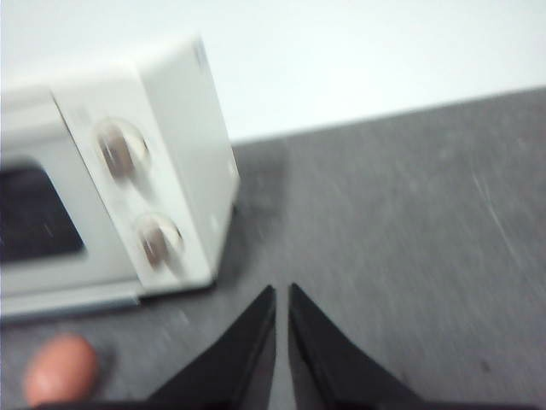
The displacement from the fingertips to the egg seen at column 60, row 370 in the end-effector frame is 15.9 centimetres left, 14.0 centimetres down and 11.2 centimetres forward.
